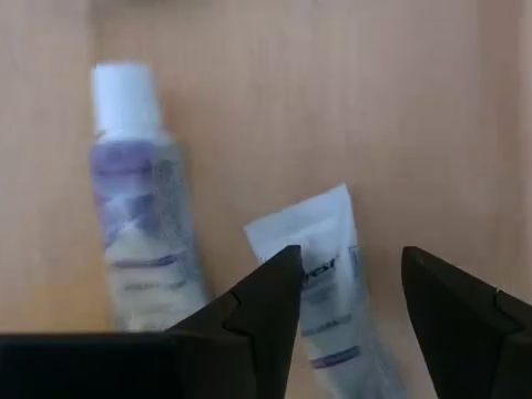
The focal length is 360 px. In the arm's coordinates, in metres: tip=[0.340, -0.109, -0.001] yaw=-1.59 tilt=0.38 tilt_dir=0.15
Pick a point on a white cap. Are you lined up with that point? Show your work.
White cap: at (126, 110)
Going straight down, the gripper lands at: (354, 264)
Gap right in the picture ≈ -0.060 m
Gap up in the picture ≈ 0.044 m
Picture right, in the arm's axes = (cos(yaw), sin(yaw)) = (cos(-1.59), sin(-1.59)) = (-0.019, -1.000)
Picture up, in the arm's axes = (-sin(yaw), cos(yaw)) = (1.000, -0.019)
Move = gap right * picture right + gap up * picture up = -0.060 * (-0.019, -1.000) + 0.044 * (1.000, -0.019) = (0.045, 0.059) m
New position = tip + move = (0.340, -0.109) + (0.045, 0.059) = (0.385, -0.050) m
Length of the move = sqrt(0.045^2 + 0.059^2) = 0.074 m
Lined up (within 0.02 m)? 0.074 >= 0.02, so no
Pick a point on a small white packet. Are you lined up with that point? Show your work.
Small white packet: at (314, 225)
Going straight down, the gripper lands at: (354, 264)
Gap right in the picture ≈ -0.012 m
Gap up in the picture ≈ 0.013 m
Picture right, in the arm's axes = (cos(yaw), sin(yaw)) = (cos(-1.59), sin(-1.59)) = (-0.019, -1.000)
Picture up, in the arm's axes = (-sin(yaw), cos(yaw)) = (1.000, -0.019)
Move = gap right * picture right + gap up * picture up = -0.012 * (-0.019, -1.000) + 0.013 * (1.000, -0.019) = (0.013, 0.012) m
New position = tip + move = (0.340, -0.109) + (0.013, 0.012) = (0.353, -0.097) m
Length of the move = sqrt(0.013^2 + 0.012^2) = 0.018 m
Lined up (within 0.02 m)? 0.018 < 0.02, so yes
